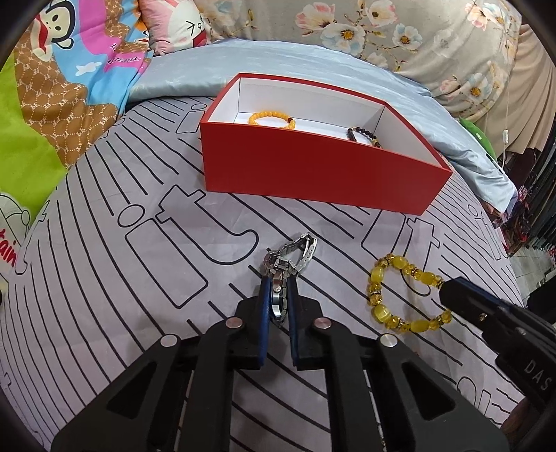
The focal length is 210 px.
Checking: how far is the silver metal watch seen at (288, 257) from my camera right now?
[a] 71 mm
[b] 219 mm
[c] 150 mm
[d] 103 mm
c

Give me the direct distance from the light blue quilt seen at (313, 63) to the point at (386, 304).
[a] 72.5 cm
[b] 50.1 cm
a

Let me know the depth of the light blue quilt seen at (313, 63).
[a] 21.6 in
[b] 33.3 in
a

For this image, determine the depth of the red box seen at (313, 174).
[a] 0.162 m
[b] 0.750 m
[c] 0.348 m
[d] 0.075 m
a

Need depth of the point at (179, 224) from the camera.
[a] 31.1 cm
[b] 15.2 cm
b

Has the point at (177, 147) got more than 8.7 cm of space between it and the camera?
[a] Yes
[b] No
a

